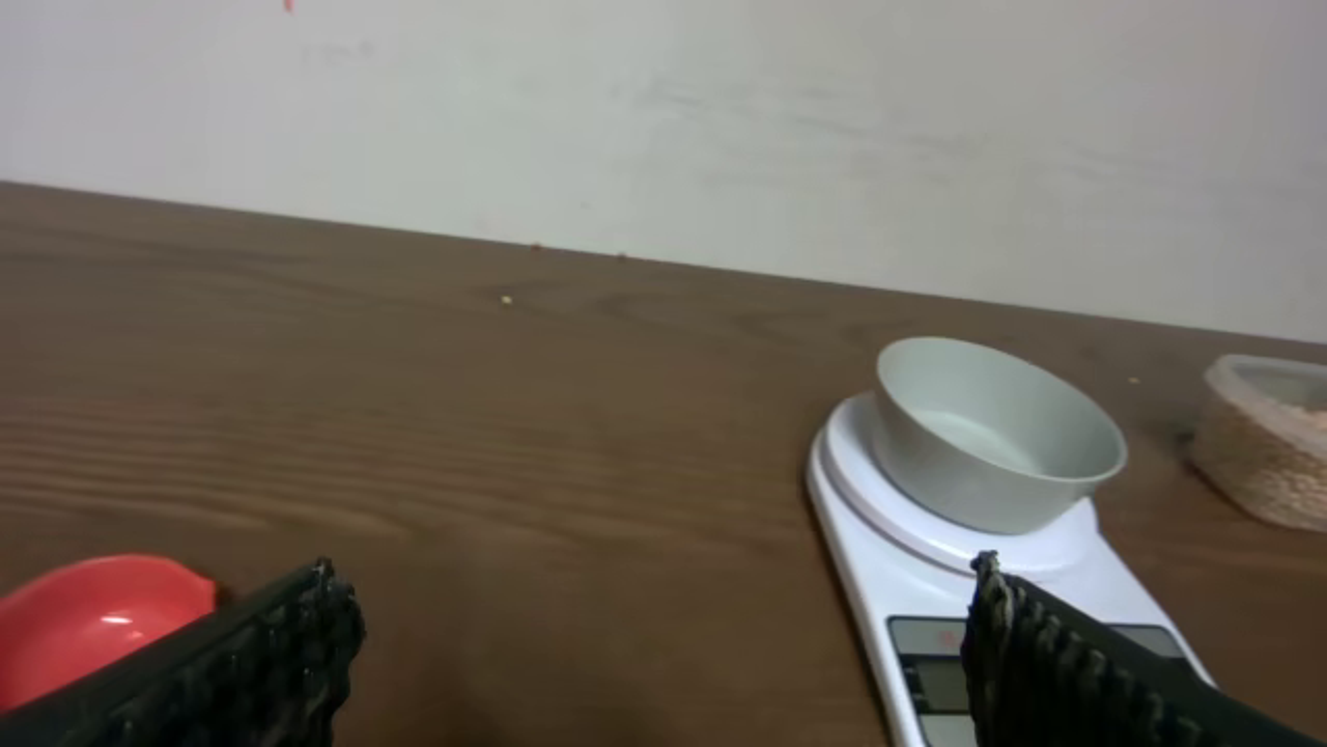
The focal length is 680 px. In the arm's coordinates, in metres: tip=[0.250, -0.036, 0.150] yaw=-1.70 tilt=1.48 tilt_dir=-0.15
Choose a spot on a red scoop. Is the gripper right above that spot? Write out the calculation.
Red scoop: at (94, 621)
Where the gripper would land: below the image
Gap right in the image ~ -0.174 m
Gap up in the image ~ 0.086 m
Image right, in the arm's axes = (cos(yaw), sin(yaw)) = (cos(-1.70), sin(-1.70)) = (-0.129, -0.992)
Image up, in the arm's axes = (-sin(yaw), cos(yaw)) = (0.992, -0.129)
Move = gap right * image right + gap up * image up = -0.174 * (-0.129, -0.992) + 0.086 * (0.992, -0.129) = (0.108, 0.162) m
Goal = tip + move = (0.250, -0.036) + (0.108, 0.162) = (0.358, 0.126) m
Length of the move = sqrt(0.108**2 + 0.162**2) = 0.195 m
Lined up (within 0.02 m)? 0.195 >= 0.02, so no
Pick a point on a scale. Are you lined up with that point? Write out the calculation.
Scale: at (861, 509)
Where the gripper would land: below the image
Gap right in the image ~ 0.117 m
Gap up in the image ~ 0.180 m
Image right, in the arm's axes = (cos(yaw), sin(yaw)) = (cos(-1.70), sin(-1.70)) = (-0.129, -0.992)
Image up, in the arm's axes = (-sin(yaw), cos(yaw)) = (0.992, -0.129)
Move = gap right * image right + gap up * image up = 0.117 * (-0.129, -0.992) + 0.180 * (0.992, -0.129) = (0.163, -0.139) m
Goal = tip + move = (0.250, -0.036) + (0.163, -0.139) = (0.413, -0.175) m
Length of the move = sqrt(0.163**2 + (-0.139)**2) = 0.214 m
Lined up (within 0.02 m)? 0.214 >= 0.02, so no
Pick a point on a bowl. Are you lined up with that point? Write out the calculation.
Bowl: at (996, 434)
Where the gripper would land: below the image
Gap right in the image ~ 0.207 m
Gap up in the image ~ 0.242 m
Image right, in the arm's axes = (cos(yaw), sin(yaw)) = (cos(-1.70), sin(-1.70)) = (-0.129, -0.992)
Image up, in the arm's axes = (-sin(yaw), cos(yaw)) = (0.992, -0.129)
Move = gap right * image right + gap up * image up = 0.207 * (-0.129, -0.992) + 0.242 * (0.992, -0.129) = (0.213, -0.237) m
Goal = tip + move = (0.250, -0.036) + (0.213, -0.237) = (0.463, -0.273) m
Length of the move = sqrt(0.213**2 + (-0.237)**2) = 0.319 m
Lined up (within 0.02 m)? 0.319 >= 0.02, so no
